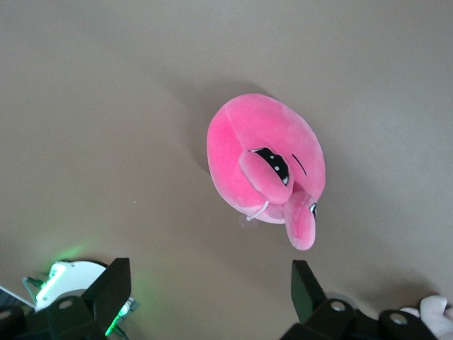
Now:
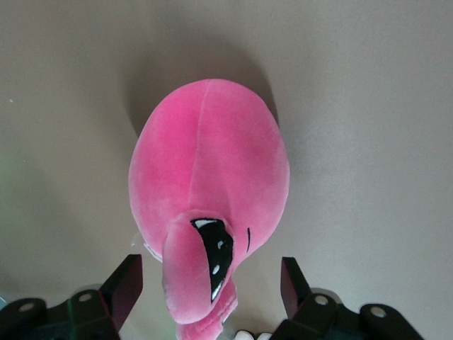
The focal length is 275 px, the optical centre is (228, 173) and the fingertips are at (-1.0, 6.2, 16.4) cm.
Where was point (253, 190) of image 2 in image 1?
[279, 132]
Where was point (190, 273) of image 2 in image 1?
[256, 164]
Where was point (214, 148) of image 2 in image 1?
[244, 125]
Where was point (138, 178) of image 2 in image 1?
[217, 172]
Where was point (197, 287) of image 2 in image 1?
[267, 171]
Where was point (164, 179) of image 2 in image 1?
[229, 157]
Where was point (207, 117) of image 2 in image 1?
[232, 115]
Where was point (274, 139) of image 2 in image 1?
[277, 104]
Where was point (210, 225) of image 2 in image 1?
[260, 150]
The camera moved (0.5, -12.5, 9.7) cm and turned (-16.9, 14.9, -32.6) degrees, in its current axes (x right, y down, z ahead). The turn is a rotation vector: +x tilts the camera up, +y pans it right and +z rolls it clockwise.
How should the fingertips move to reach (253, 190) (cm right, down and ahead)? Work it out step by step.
In image 1: (279, 132)
Lens distortion: small
Corrected for the turn = (279, 132) rotated by (16.9, -14.9, 32.6) degrees = (250, 66)
Shift in y = 66 − 190 = -124 px
Pixels from centre = 66 − 173 = -107 px
Depth = (focal length × move down − pixels from centre × move ahead) / shift = (275 × (-12.5) − (-107) × 9.7) / (-124) = (-3437.5 − (-1037.9)) / (-124) = -2399.6 / (-124) = 19.4 cm
Right of the camera = (x − centre x) × depth / focal length = (253 − 228) × 19.4 / 275 = 1.8 cm
Down from the camera = (y − centre y) × depth / focal length = (190 − 173) × 19.4 / 275 = 1.2 cm
Offset = (right, down, depth) − fingertips = (1.8, 1.2, 19.4) − (-1.0, 6.2, 16.4) = (2.8, -5.0, 3.0) cm
Between the fingers? no
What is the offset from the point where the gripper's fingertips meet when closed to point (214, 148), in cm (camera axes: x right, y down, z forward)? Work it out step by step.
In image 1: (244, 125)
Lens distortion: small
Corrected for the turn = (244, 125) rotated by (16.9, -14.9, 32.6) degrees = (224, 35)
Shift in y = 35 − 148 = -113 px
Pixels from centre = 35 − 173 = -138 px
Depth = (focal length × move down − pixels from centre × move ahead) / shift = (275 × (-12.5) − (-138) × 9.7) / (-113) = (-3437.5 − (-1338.6)) / (-113) = -2098.9 / (-113) = 18.6 cm
Right of the camera = (x − centre x) × depth / focal length = (214 − 228) × 18.6 / 275 = -0.9 cm
Down from the camera = (y − centre y) × depth / focal length = (148 − 173) × 18.6 / 275 = -1.7 cm
Offset = (right, down, depth) − fingertips = (-0.9, -1.7, 18.6) − (-1.0, 6.2, 16.4) = (0.1, -7.9, 2.2) cm
Between the fingers? no
